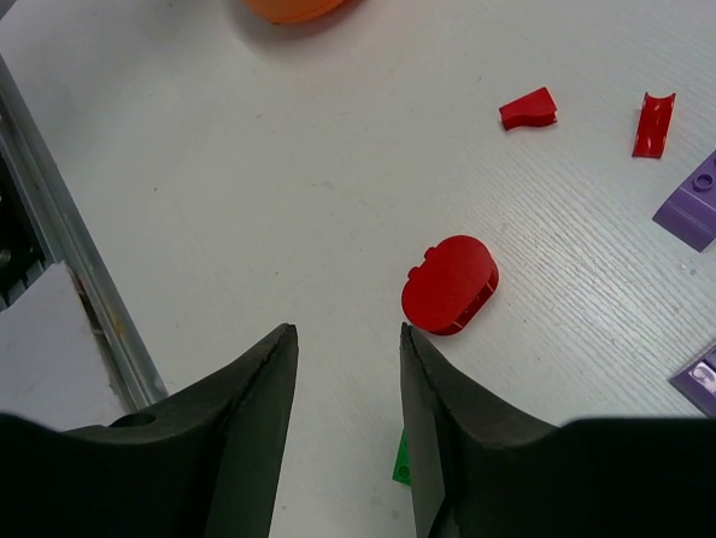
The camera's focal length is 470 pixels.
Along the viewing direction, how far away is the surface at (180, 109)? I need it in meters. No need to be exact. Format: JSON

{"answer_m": 0.46}

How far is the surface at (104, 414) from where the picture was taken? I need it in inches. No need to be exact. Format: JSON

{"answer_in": 16}

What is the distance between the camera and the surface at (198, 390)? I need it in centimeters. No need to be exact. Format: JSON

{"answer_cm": 9}

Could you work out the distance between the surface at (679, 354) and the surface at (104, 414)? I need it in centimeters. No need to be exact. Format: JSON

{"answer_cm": 43}

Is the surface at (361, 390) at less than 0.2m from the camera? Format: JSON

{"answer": false}

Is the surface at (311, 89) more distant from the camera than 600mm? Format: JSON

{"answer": false}

